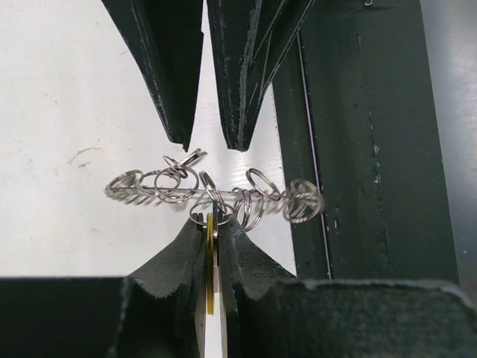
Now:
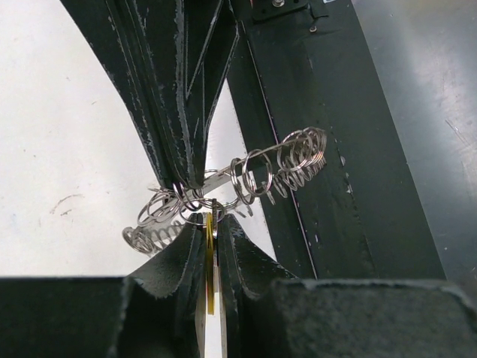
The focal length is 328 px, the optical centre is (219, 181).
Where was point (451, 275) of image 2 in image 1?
[465, 279]
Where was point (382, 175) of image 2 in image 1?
[414, 170]
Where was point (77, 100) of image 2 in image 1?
[105, 48]
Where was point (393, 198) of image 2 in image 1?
[421, 195]
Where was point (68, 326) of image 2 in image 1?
on the gripper
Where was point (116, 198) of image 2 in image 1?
[136, 157]
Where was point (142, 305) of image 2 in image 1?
on the gripper
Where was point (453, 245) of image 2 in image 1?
[472, 250]
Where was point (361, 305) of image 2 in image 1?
on the gripper
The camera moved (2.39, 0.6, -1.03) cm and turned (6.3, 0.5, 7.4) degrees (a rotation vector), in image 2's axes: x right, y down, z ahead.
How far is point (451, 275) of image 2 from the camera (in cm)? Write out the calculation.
In image 1: (465, 279)
Lens distortion: small
Corrected for the turn = (465, 279) rotated by (-6.3, -0.5, -7.4) degrees = (482, 285)
Parallax in x = 482 - 451 = 31 px
Pixels from centre = 482 - 219 = 263 px
Depth = (focal length · move right - pixels from centre · move ahead) / parallax = (328 · 2.39 - 263 · (-1.03)) / 31 = (783.92 - (-270.89)) / 31 = 1054.81 / 31 = 34.0 cm
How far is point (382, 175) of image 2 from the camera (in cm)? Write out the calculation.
In image 1: (414, 170)
Lens distortion: small
Corrected for the turn = (414, 170) rotated by (-6.3, -0.5, -7.4) degrees = (409, 181)
Parallax in x = 409 - 382 = 27 px
Pixels from centre = 409 - 219 = 190 px
Depth = (focal length · move right - pixels from centre · move ahead) / parallax = (328 · 2.39 - 190 · (-1.03)) / 27 = (783.92 - (-195.7)) / 27 = 979.62 / 27 = 36.3 cm
